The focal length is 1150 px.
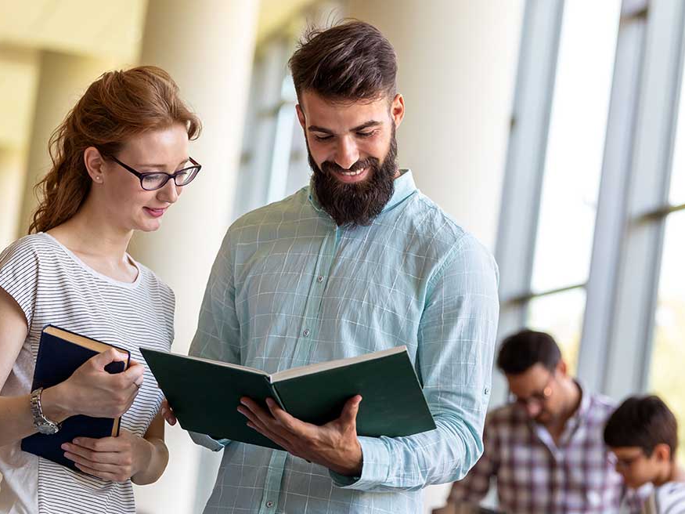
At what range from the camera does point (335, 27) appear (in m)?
2.43

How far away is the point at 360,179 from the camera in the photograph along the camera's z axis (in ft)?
7.78

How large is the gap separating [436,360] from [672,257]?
3975 millimetres

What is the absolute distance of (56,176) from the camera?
2.59 metres

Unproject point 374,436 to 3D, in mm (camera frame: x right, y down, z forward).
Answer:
(62, 345, 2213)

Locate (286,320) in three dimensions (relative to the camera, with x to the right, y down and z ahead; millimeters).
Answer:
(-116, 132, 2398)

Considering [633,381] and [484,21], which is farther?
[633,381]

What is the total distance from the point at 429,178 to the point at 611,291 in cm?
228

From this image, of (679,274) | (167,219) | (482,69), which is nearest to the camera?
(482,69)

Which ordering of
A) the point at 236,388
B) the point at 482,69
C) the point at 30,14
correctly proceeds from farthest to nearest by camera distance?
the point at 30,14, the point at 482,69, the point at 236,388

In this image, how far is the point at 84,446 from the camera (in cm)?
236

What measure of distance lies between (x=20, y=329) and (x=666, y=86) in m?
4.68

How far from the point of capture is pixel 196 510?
446 inches

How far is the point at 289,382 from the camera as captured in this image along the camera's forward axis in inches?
77.8

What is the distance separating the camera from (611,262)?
6.39 m

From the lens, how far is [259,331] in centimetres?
243

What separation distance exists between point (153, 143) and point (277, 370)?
1.89 feet

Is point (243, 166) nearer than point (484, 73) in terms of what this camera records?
No

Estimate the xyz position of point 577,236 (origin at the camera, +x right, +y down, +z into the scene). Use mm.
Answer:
(1411, -125, 6892)

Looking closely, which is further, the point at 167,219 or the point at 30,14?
the point at 30,14

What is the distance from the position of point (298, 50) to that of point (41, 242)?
26.9 inches

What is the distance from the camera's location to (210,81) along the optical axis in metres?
7.49

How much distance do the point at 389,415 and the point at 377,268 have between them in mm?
371
